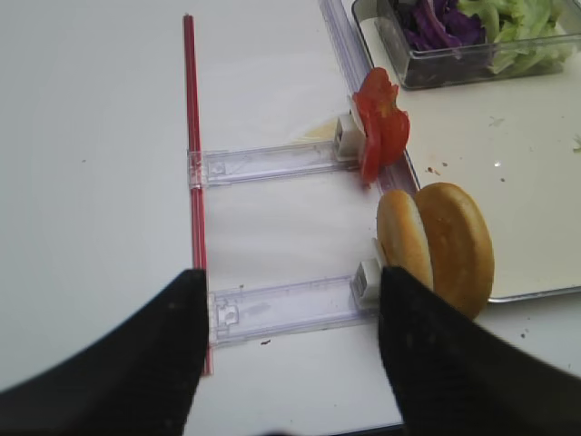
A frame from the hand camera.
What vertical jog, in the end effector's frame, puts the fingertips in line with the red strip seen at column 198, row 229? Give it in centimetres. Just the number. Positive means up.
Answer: -9.0
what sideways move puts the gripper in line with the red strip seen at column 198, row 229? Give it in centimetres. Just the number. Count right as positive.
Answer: -7.7
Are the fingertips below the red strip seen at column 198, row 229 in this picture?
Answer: yes
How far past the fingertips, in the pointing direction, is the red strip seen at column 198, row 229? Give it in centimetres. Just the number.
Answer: 23.3
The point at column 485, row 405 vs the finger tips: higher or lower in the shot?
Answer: lower
